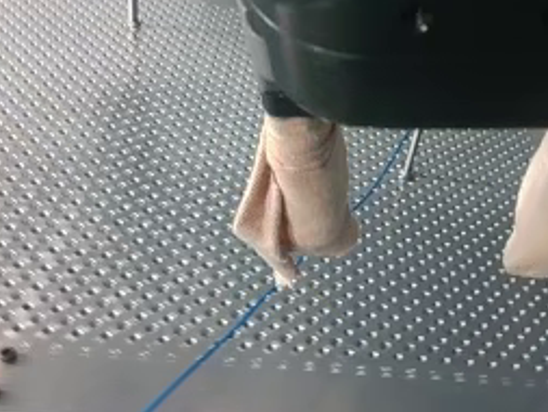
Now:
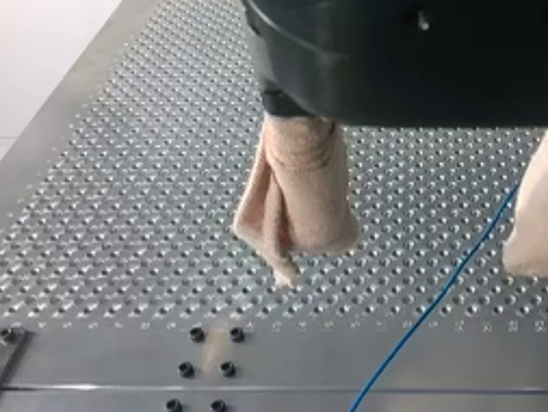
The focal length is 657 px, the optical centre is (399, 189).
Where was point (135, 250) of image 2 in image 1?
out of view
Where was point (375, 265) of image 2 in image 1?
[178, 293]
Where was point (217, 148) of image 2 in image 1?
[23, 147]
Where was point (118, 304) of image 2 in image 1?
out of view
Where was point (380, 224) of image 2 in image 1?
[191, 250]
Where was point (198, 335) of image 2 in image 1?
out of view
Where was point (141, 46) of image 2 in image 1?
out of view
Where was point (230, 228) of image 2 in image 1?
[22, 236]
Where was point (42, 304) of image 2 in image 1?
out of view
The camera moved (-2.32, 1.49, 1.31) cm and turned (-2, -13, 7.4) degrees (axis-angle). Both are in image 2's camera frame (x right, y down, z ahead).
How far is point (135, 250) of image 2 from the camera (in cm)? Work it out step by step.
In image 1: out of view, so can't triangulate
Depth ~ 57.7 cm
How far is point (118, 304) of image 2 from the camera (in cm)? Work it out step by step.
In image 1: out of view, so can't triangulate
Depth ~ 53.1 cm
